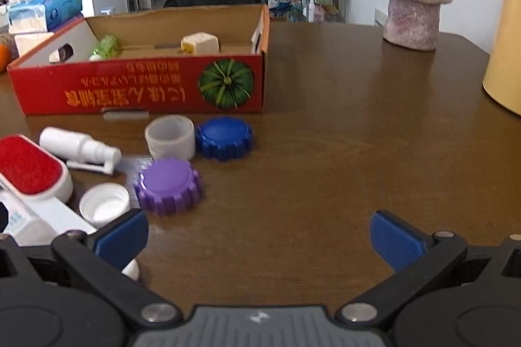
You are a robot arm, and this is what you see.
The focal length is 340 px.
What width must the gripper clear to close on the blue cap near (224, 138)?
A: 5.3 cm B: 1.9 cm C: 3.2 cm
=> A
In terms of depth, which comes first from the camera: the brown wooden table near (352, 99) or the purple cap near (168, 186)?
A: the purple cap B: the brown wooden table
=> A
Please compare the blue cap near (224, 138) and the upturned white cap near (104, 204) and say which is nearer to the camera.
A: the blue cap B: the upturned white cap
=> B
